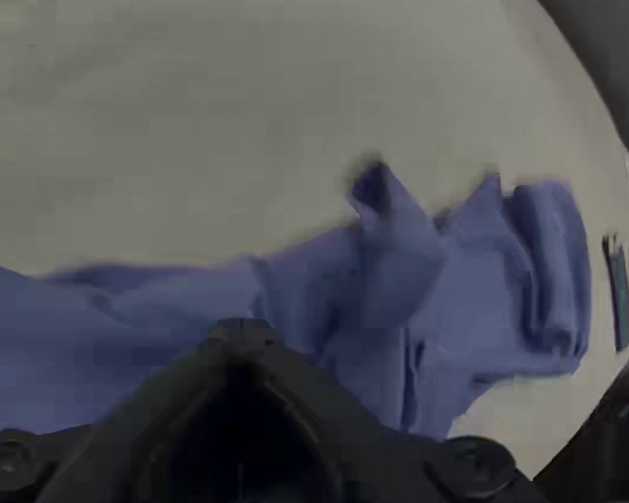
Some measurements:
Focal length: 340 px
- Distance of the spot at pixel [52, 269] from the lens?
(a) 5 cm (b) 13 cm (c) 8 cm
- (b) 13 cm
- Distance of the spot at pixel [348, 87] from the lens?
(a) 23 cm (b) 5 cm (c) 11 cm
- (a) 23 cm
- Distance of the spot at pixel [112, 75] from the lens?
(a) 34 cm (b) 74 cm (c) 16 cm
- (c) 16 cm
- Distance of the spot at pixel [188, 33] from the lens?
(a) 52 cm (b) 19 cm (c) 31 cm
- (b) 19 cm
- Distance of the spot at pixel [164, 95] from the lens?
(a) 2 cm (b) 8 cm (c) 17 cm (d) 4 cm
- (c) 17 cm
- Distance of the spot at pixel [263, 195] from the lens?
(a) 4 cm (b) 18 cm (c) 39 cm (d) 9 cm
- (b) 18 cm
